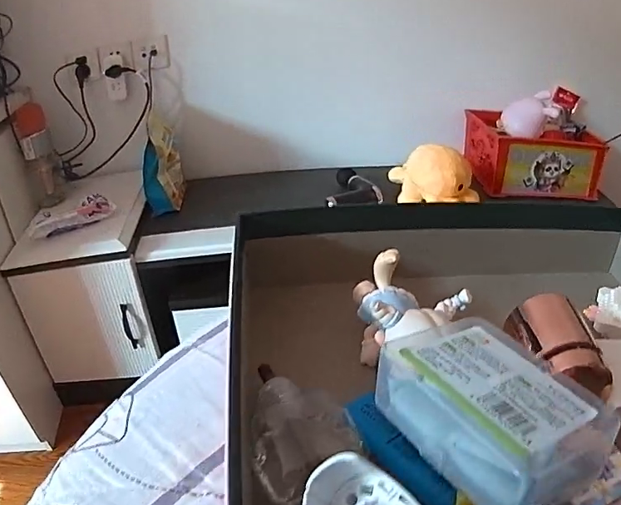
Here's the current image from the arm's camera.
**Question:** Determine whether the spot at pixel (130, 477) is positioned farther from the camera than the spot at pixel (351, 292).
A. Yes B. No
**Answer:** B. No

**Question:** Tell me how far it is between the spot at pixel (365, 358) and the spot at pixel (359, 497).
A. 4.7 centimetres B. 17.4 centimetres C. 7.3 centimetres D. 11.2 centimetres
**Answer:** D. 11.2 centimetres

**Question:** Length of the straight line joining the spot at pixel (584, 403) and the spot at pixel (130, 477)?
A. 11.9 centimetres B. 19.7 centimetres
**Answer:** B. 19.7 centimetres

**Question:** Tell me the distance between the camera and the spot at pixel (359, 497).
A. 10.8 centimetres B. 21.9 centimetres C. 15.4 centimetres
**Answer:** C. 15.4 centimetres

**Question:** What's the z-distance of the spot at pixel (584, 403) from the camera?
A. 5.6 centimetres B. 9.6 centimetres C. 16.4 centimetres
**Answer:** C. 16.4 centimetres

**Question:** i need the depth for the spot at pixel (201, 111)
A. 122.6 centimetres B. 73.3 centimetres
**Answer:** A. 122.6 centimetres

**Question:** Estimate depth: the spot at pixel (365, 358).
A. 26.3 centimetres B. 17.8 centimetres
**Answer:** A. 26.3 centimetres

**Question:** Is the spot at pixel (416, 436) out past 29 centimetres from the camera?
A. Yes B. No
**Answer:** B. No

